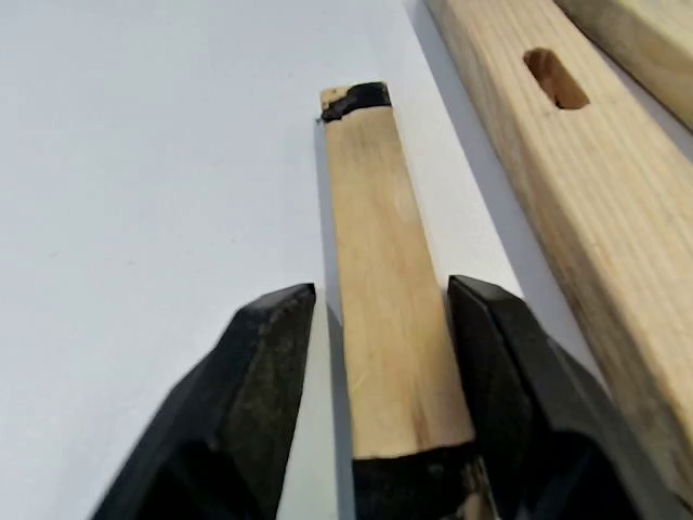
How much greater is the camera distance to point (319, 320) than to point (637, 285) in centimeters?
2.9
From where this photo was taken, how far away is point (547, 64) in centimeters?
12.2
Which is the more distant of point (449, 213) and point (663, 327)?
point (449, 213)
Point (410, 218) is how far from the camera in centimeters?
9.9
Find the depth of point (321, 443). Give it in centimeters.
8.7
